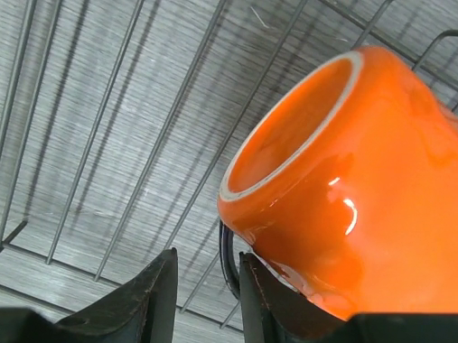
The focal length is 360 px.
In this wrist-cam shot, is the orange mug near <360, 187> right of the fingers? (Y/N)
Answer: Y.
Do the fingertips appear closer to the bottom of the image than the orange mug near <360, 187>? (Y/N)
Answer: Y.
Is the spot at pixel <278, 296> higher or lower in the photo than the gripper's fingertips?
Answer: Lower.
